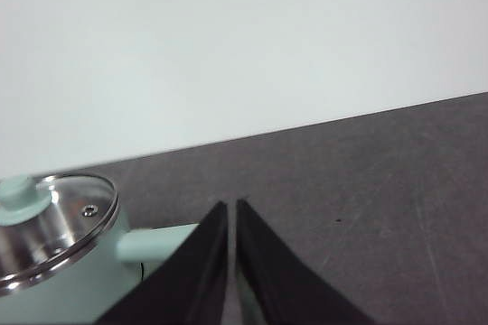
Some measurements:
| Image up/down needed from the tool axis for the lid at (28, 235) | Down. |
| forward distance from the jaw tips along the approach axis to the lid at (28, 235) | 216 millimetres. |
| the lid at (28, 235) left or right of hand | Left. |
